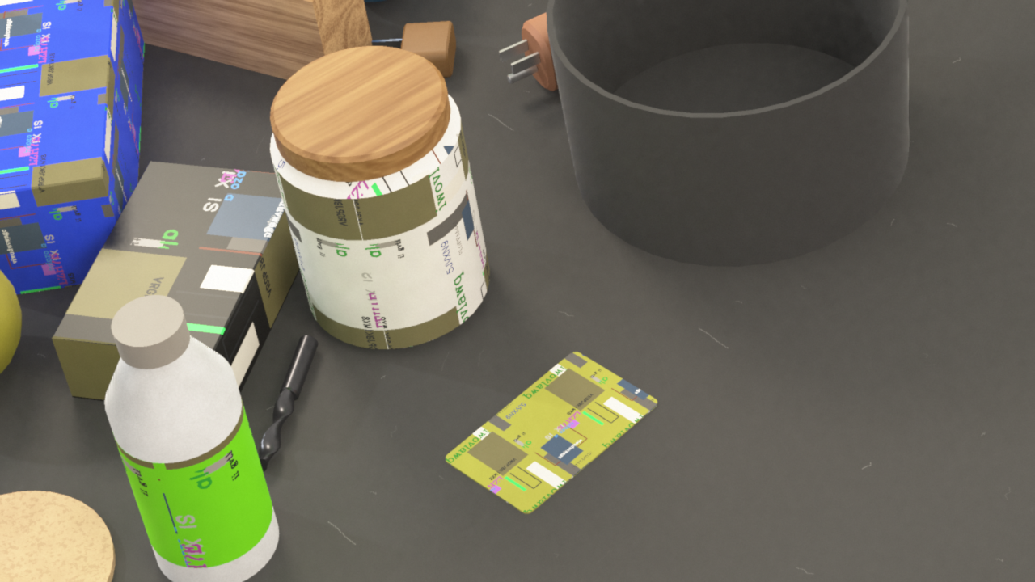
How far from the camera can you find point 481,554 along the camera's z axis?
3.911 ft

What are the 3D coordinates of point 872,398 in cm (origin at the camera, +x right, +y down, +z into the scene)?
(15.8, 4.8, 122.7)

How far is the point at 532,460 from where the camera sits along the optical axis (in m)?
1.23

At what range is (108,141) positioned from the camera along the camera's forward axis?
1335 millimetres

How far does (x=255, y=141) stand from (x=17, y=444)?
0.22 meters

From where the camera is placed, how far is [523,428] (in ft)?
4.07

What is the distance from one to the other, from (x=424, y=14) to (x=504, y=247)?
0.639ft

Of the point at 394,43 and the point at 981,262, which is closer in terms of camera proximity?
the point at 981,262

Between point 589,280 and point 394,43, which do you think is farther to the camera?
point 394,43

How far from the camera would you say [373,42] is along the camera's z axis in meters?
1.44

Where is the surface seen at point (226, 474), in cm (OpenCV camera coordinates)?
(-12.2, 7.7, 115.7)

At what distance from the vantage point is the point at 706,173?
49.57 inches

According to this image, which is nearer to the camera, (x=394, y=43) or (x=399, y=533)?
(x=399, y=533)

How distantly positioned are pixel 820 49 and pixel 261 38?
289 millimetres

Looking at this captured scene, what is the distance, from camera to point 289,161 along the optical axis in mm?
1227

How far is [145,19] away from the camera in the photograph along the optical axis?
4.827 feet

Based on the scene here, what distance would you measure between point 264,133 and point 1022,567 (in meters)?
0.48
